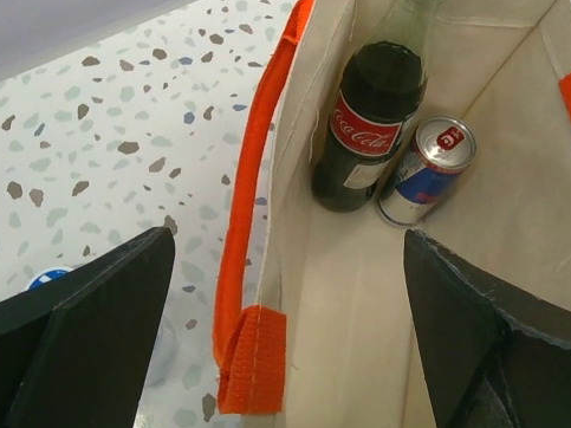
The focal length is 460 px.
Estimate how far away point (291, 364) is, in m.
0.401
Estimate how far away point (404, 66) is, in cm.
30.7
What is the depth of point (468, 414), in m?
0.090
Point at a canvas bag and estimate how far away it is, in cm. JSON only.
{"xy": [553, 211], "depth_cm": 29.6}
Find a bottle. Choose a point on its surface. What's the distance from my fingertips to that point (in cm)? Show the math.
Where the fingertips would meet: at (287, 238), depth: about 14.8 cm
Bottle: at (382, 86), depth: about 30.8 cm
Forward = object depth - fingertip depth = 30.8 - 14.8 = 16.0 cm
Right of the fingertips: about 5.5 cm
Down from the fingertips: about -7.5 cm
Total distance = sqrt(forward^2 + right^2 + down^2) = sqrt(16.0^2 + 5.5^2 + (-7.5)^2) = 18.5 cm
